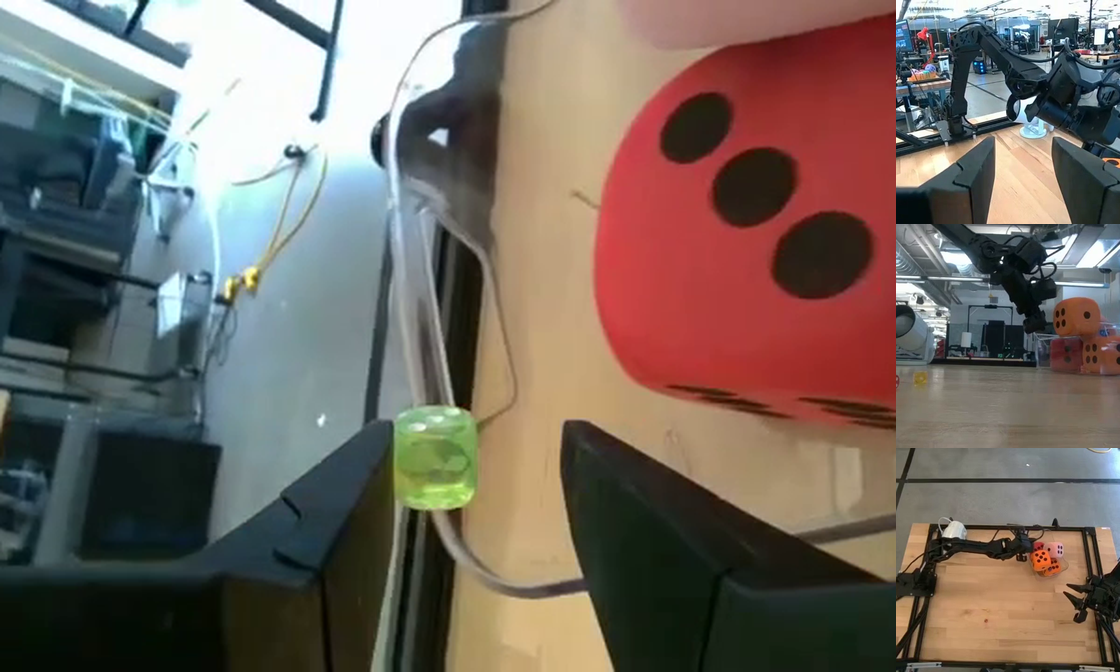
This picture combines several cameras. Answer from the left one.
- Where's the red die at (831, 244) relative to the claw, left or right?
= right
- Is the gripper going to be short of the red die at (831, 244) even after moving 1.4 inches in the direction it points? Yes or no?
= No
